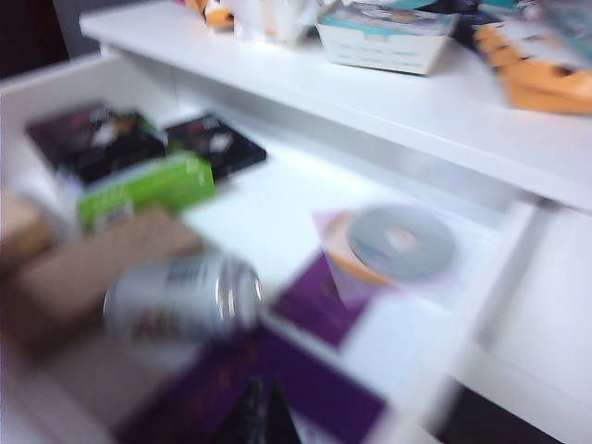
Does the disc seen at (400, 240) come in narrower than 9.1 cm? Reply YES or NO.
NO.

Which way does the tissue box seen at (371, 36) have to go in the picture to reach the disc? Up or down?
Down.

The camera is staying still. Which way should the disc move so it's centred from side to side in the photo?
Left.

